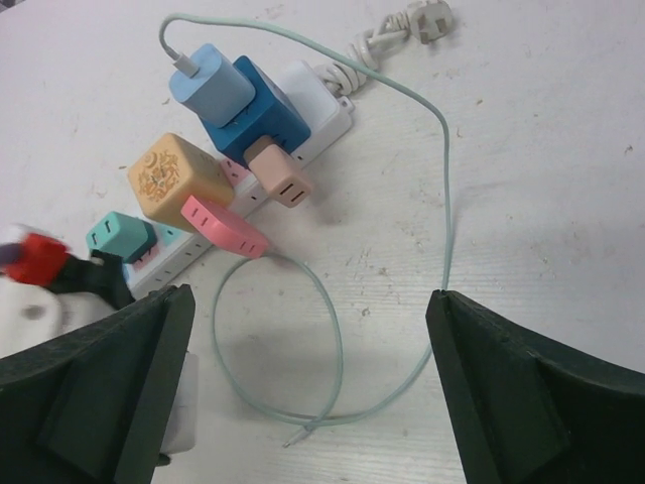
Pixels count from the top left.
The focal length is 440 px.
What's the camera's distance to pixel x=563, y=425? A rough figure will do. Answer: Its depth is about 3 inches.
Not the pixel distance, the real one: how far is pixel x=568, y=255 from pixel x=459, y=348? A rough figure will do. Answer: Around 8 inches.
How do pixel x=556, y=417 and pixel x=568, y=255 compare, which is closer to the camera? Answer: Pixel x=556, y=417 is closer.
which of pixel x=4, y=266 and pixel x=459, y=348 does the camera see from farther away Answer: The farther one is pixel x=4, y=266.
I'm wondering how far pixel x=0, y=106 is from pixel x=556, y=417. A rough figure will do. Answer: 34 inches
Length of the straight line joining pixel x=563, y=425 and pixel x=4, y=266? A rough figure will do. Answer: My estimate is 7 inches.
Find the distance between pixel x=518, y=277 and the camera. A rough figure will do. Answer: Close to 12 inches.
